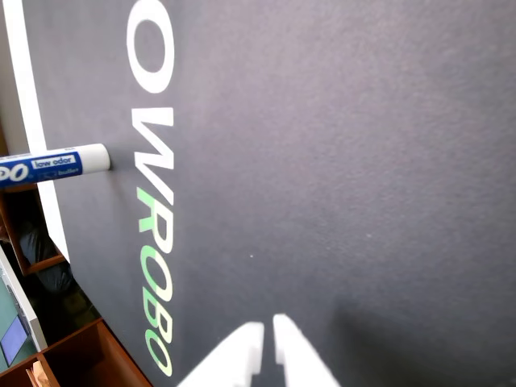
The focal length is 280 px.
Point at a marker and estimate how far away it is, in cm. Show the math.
Position in the image: (56, 167)
Edges: (51, 150), (56, 179)
Size in pixels = √((56 − 51)² + (179 − 150)²) = 29 px
Real size ≈ 1.7 cm
Distance = focal length × real size / size in pixels = 280 × 1.7 / 29 = 16.4 cm
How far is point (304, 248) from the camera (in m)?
0.097
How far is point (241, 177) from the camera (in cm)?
10.8
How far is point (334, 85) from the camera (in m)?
0.075
